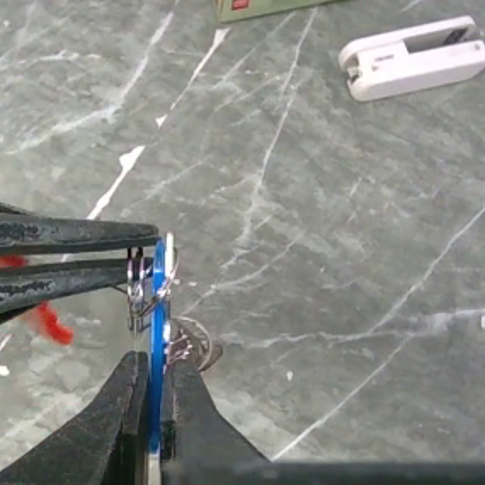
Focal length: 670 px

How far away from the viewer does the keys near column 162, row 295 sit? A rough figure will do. 15 cm
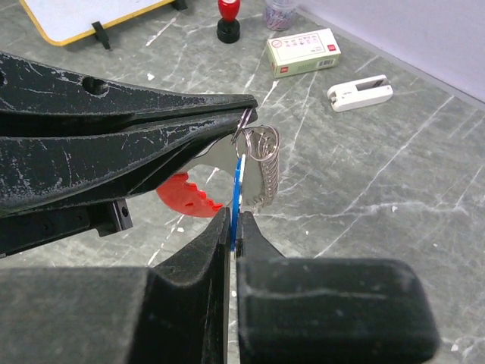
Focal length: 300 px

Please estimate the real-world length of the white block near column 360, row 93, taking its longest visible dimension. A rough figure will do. 10 cm
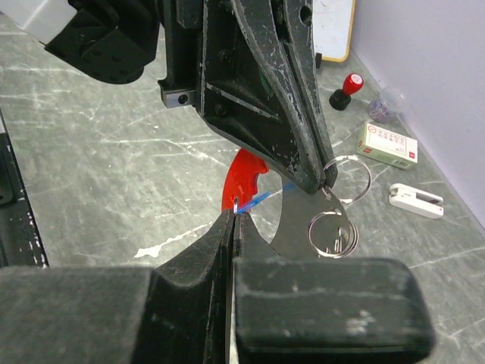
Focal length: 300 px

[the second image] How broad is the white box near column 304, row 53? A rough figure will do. 6 cm
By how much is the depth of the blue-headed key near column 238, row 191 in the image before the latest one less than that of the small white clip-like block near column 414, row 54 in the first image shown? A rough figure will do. 32 cm
